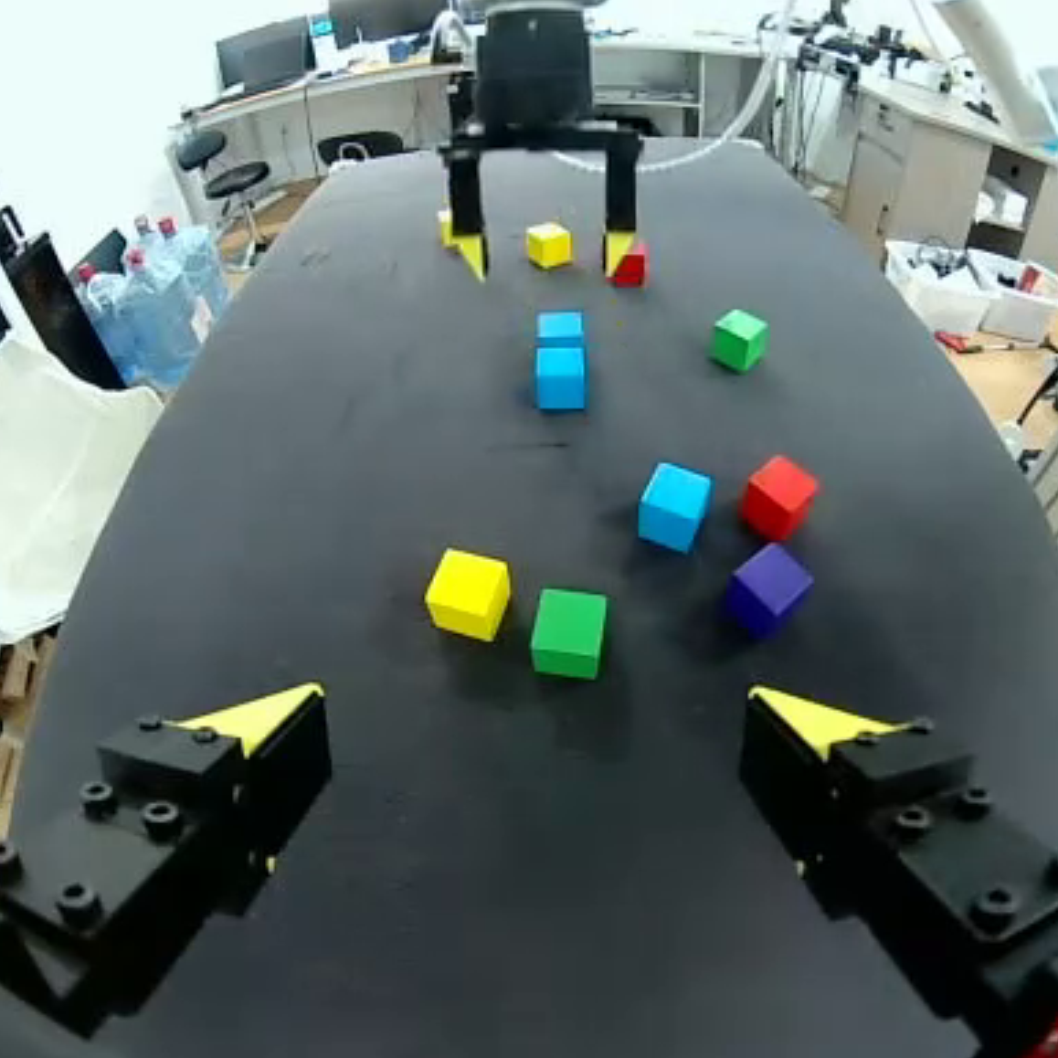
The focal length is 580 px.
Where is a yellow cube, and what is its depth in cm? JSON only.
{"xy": [467, 596], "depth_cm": 26.0}
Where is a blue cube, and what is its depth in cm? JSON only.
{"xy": [675, 502], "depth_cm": 28.7}
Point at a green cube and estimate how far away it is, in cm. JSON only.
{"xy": [571, 618], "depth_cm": 25.1}
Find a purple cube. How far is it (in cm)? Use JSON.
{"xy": [771, 582], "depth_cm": 25.3}
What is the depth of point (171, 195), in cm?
222.3
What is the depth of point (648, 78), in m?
2.385
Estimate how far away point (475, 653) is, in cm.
27.3
